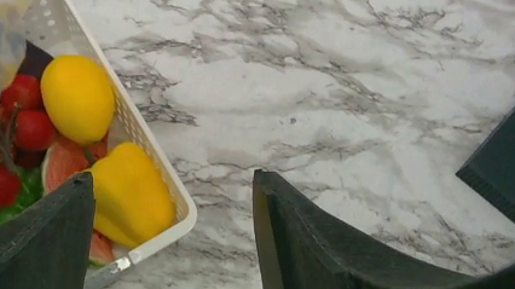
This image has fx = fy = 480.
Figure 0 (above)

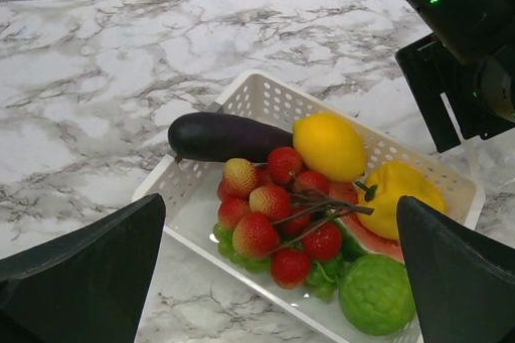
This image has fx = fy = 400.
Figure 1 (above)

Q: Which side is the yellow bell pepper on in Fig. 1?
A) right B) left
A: A
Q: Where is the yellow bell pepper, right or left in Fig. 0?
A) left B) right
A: A
